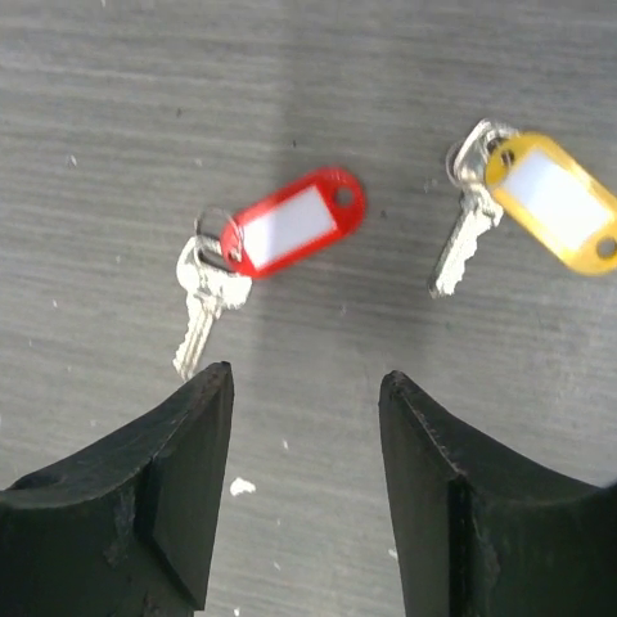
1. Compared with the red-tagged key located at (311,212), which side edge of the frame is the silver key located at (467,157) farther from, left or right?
left
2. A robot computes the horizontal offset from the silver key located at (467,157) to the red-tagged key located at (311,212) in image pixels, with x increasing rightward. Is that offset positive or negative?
negative
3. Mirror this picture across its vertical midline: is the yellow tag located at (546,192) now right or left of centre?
left
